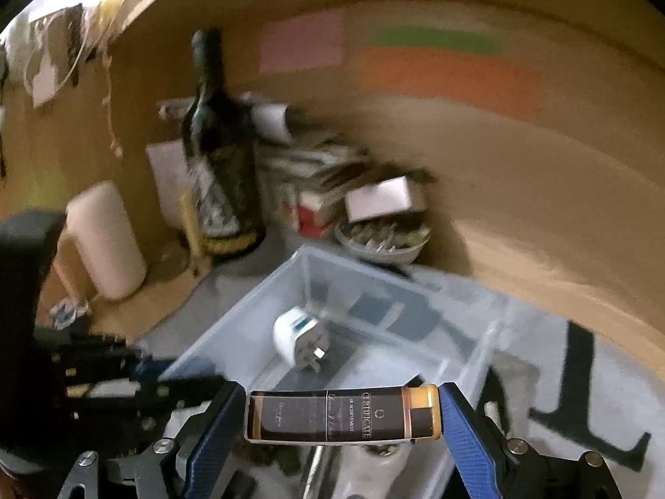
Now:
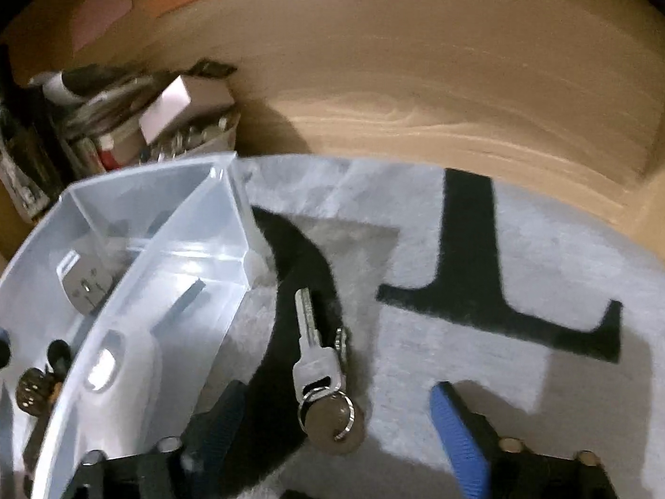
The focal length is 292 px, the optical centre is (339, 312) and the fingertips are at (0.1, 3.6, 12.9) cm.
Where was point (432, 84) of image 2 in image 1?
[573, 251]
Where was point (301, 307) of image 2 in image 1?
[491, 415]
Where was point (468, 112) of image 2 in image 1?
[591, 279]
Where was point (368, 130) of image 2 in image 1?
[522, 272]
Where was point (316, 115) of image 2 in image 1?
[488, 246]
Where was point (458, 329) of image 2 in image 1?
[564, 441]
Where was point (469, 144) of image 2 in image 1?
[586, 302]
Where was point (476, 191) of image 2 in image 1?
[584, 348]
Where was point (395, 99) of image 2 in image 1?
[548, 255]
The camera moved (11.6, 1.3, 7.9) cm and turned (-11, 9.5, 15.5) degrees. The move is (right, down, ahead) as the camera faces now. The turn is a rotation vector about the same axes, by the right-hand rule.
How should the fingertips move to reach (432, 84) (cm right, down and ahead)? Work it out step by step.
In image 1: (573, 251)
Lens distortion: too large to triangulate
Estimated depth ≈ 18.3 cm
Right of the camera ≈ 7.9 cm
Down from the camera ≈ -19.5 cm
From the fingertips = (right, down, depth) - fingertips = (7.9, -19.5, 18.3) - (0.1, 3.6, 12.9) = (7.8, -23.1, 5.4) cm
Would the fingertips close on that exact spot? no
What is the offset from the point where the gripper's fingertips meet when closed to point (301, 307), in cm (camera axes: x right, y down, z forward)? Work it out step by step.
In image 1: (491, 415)
Lens distortion: too large to triangulate
Estimated depth ≈ 14.7 cm
Right of the camera = (x - centre x) × depth / focal length = (301 - 339) × 14.7 / 292 = -1.9 cm
Down from the camera = (y - centre y) × depth / focal length = (307 - 312) × 14.7 / 292 = -0.3 cm
From the fingertips = (right, down, depth) - fingertips = (-1.9, -0.3, 14.7) - (0.1, 3.6, 12.9) = (-2.0, -3.9, 1.8) cm
Would the fingertips close on that exact spot? no
